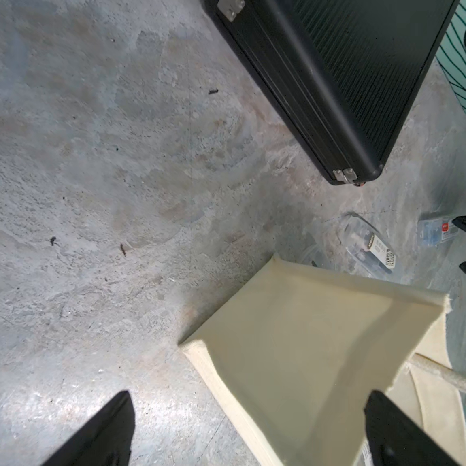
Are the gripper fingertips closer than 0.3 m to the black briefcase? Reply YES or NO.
YES
